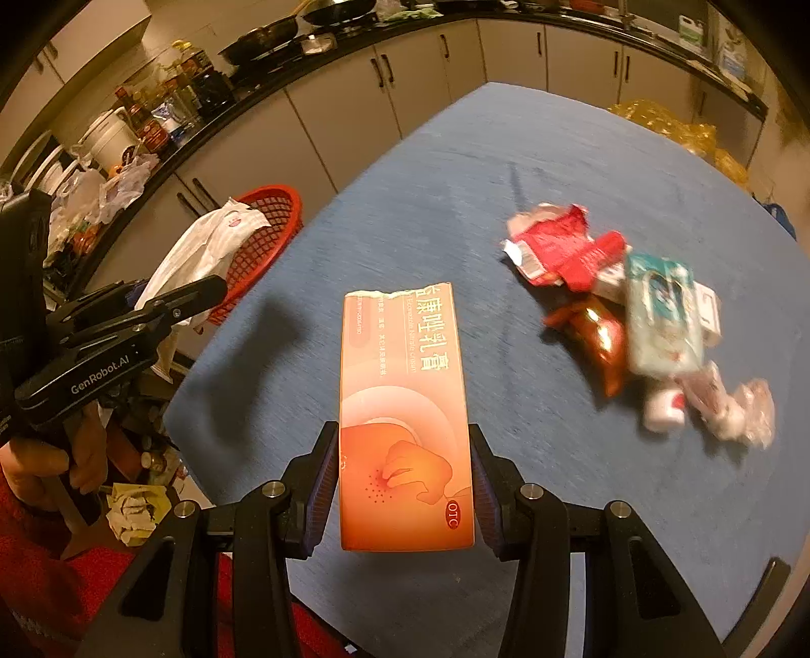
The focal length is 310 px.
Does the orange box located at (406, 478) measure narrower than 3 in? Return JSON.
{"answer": true}
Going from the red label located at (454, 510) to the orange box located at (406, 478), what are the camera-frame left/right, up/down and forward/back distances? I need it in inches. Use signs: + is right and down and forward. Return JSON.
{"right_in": -0.6, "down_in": -0.4, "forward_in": 0.2}
